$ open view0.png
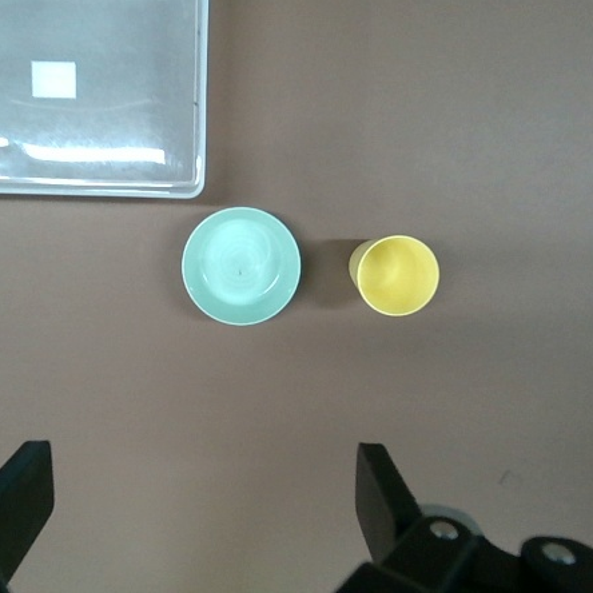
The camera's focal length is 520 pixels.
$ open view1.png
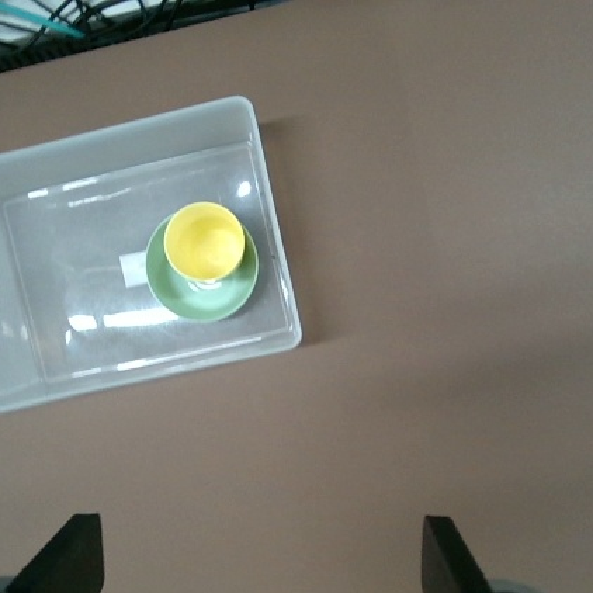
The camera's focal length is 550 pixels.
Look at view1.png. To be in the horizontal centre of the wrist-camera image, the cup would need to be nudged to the right.
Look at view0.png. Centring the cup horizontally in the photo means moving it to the left.
